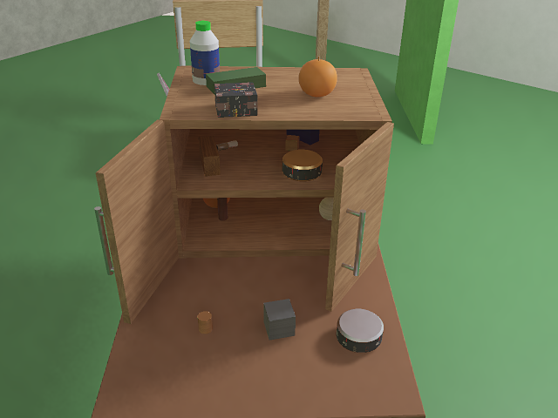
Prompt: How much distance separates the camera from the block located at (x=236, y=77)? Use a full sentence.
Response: Measured from the camera, the block located at (x=236, y=77) is 1.17 meters away.

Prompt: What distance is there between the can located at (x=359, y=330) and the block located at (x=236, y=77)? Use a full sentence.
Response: The straight-line distance between the can located at (x=359, y=330) and the block located at (x=236, y=77) is 0.56 meters.

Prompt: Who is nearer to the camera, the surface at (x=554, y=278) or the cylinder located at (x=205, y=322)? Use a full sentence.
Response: From the camera's viewpoint, the closer of the surface at (x=554, y=278) and the cylinder located at (x=205, y=322) is the cylinder located at (x=205, y=322).

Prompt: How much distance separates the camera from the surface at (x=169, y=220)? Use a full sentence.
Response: The range from the camera to the surface at (x=169, y=220) is 1.16 meters.

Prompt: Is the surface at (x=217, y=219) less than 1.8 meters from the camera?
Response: Yes.

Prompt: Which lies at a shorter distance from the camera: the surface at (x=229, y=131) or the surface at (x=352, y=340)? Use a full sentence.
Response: Out of the surface at (x=229, y=131) and the surface at (x=352, y=340), closest to the camera is the surface at (x=352, y=340).

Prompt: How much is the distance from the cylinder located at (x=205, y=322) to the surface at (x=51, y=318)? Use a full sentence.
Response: The direct distance between the cylinder located at (x=205, y=322) and the surface at (x=51, y=318) works out to 1.31 meters.

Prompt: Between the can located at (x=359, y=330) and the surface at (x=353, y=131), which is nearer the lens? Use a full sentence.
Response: From the camera's viewpoint, the closer of the surface at (x=353, y=131) and the can located at (x=359, y=330) is the can located at (x=359, y=330).

